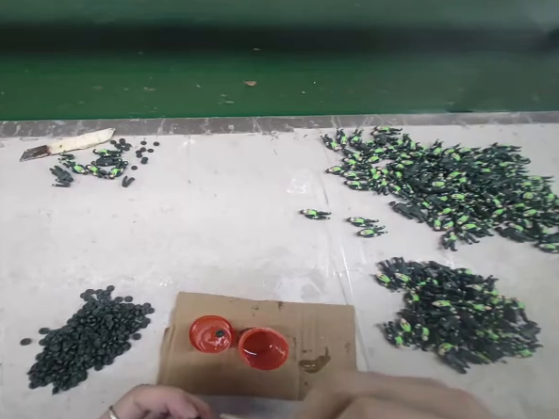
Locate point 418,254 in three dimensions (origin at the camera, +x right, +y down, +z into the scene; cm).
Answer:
(13.6, 6.2, 34.7)

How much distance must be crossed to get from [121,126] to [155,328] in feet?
0.948

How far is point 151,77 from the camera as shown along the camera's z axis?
363mm

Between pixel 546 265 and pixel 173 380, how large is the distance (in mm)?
405

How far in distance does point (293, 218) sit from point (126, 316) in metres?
0.203

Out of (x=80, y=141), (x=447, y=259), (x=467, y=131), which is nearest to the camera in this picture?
(x=80, y=141)

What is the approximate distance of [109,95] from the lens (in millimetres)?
332

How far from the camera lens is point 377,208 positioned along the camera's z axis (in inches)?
14.08

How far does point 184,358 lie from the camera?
229 mm

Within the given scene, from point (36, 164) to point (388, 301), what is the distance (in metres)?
0.400

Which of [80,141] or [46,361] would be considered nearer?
[46,361]

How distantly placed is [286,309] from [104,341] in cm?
16.1

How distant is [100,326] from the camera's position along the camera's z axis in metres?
0.214

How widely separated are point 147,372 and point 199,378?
43mm

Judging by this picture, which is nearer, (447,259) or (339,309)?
(339,309)

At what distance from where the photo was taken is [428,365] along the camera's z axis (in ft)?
0.958

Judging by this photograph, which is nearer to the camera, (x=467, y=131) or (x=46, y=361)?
(x=46, y=361)

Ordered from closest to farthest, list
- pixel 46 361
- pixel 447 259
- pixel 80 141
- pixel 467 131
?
pixel 46 361, pixel 80 141, pixel 447 259, pixel 467 131

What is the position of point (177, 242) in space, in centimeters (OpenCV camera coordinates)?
(-10.1, 4.3, 27.4)

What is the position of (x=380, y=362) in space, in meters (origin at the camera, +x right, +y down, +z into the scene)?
(0.083, 0.177, 0.281)

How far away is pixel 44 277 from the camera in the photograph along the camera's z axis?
0.221 meters

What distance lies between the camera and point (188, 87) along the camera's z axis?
371 millimetres

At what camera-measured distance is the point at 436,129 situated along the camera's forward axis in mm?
434
